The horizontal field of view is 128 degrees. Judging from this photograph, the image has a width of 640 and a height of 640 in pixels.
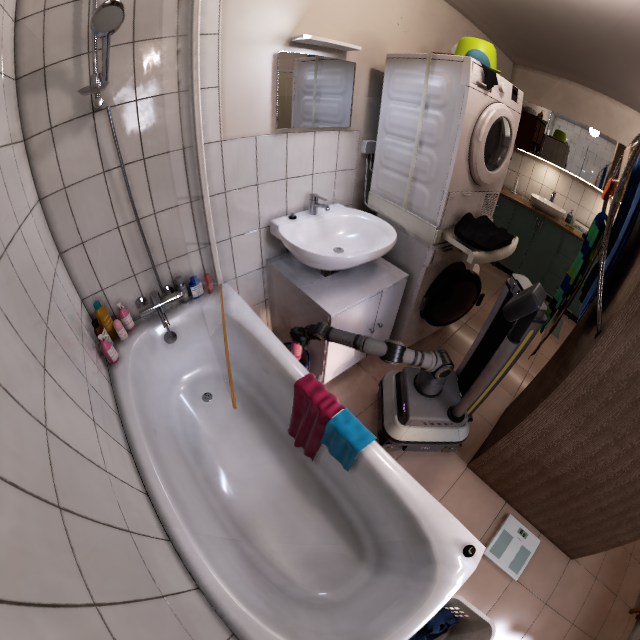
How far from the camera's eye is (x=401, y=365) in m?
1.81

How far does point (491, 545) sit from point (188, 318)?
1.90 metres

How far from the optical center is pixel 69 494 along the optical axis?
0.29 metres

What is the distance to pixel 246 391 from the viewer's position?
4.564ft

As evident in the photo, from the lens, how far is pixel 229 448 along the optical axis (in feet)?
3.84

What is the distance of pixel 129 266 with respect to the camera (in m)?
1.03

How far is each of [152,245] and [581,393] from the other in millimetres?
1760

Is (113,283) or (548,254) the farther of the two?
(548,254)

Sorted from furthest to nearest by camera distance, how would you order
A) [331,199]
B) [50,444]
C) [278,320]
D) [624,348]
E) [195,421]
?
1. [278,320]
2. [331,199]
3. [195,421]
4. [624,348]
5. [50,444]

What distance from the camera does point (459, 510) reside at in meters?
1.12

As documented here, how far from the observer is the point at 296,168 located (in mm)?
1289

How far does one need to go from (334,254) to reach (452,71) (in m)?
0.98

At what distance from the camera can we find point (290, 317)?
1570mm

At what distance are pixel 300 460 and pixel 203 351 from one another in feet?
2.40

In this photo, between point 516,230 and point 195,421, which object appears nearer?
point 195,421

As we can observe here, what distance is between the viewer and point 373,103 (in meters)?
1.29

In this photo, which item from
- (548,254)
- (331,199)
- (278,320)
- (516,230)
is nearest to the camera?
(331,199)

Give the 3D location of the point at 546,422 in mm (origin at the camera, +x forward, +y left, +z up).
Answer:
(829, -890, -403)

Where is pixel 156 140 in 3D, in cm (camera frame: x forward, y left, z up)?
(80.2, 61.1, 67.1)

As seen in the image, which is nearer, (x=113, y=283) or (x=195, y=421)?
(x=113, y=283)

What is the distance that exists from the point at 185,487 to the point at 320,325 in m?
0.84

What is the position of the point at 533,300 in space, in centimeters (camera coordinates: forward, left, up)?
(64.9, -60.0, 5.5)

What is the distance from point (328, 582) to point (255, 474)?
0.56 meters
